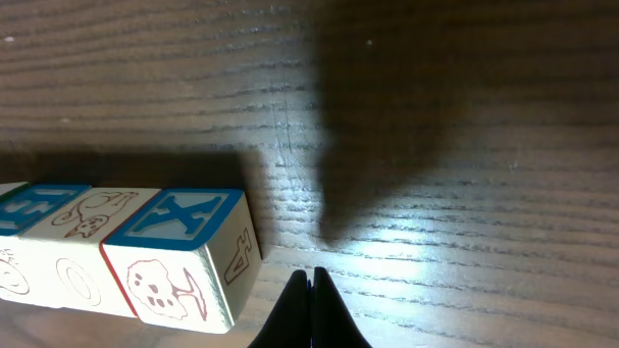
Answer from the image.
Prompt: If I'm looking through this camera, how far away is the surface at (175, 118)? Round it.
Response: ~10 centimeters.

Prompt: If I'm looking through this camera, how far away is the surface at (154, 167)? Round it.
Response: ~11 centimeters.

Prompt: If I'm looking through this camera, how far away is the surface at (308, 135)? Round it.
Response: ~9 centimeters.

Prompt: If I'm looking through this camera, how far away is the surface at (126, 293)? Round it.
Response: ~10 centimeters.

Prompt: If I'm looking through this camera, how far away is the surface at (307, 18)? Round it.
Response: ~7 centimeters.

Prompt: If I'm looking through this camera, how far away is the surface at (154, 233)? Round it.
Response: ~9 centimeters.

